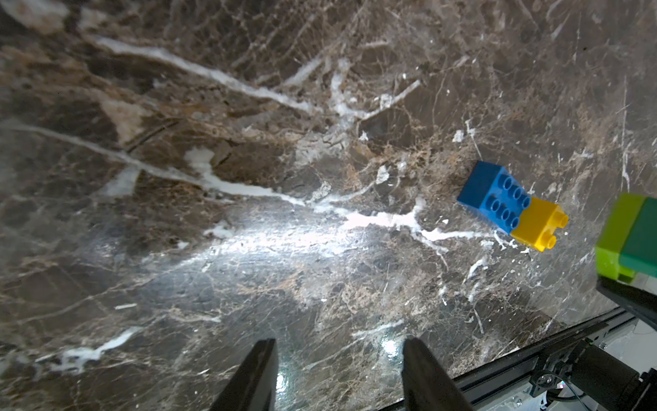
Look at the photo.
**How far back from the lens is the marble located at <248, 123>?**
12.2 centimetres

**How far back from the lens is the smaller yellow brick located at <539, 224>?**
19.3 centimetres

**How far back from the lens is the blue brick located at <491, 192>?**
18.3 centimetres

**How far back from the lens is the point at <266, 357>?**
8.5 centimetres

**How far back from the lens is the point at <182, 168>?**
11.7 centimetres

